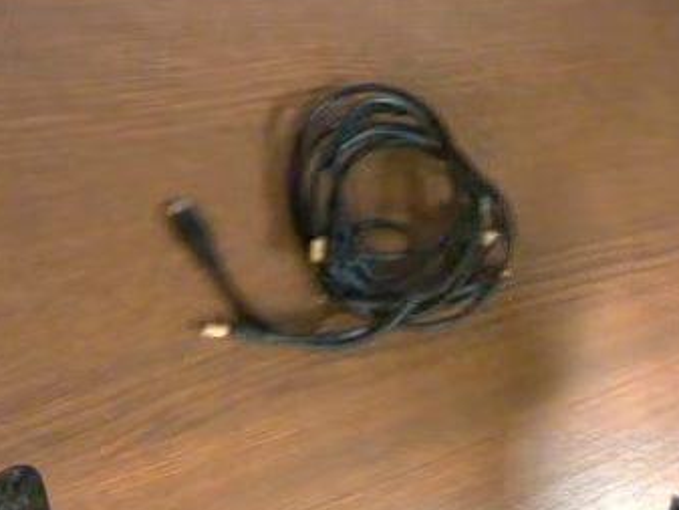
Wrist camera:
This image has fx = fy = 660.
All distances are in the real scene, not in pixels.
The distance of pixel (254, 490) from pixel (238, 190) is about seventeen centimetres.
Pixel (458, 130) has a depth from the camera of forty-eight centimetres.
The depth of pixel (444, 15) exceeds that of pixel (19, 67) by thirteen centimetres.
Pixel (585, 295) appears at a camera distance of forty-six centimetres.
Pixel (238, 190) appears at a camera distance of forty centimetres.
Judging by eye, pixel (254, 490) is thirty-five centimetres from the camera.
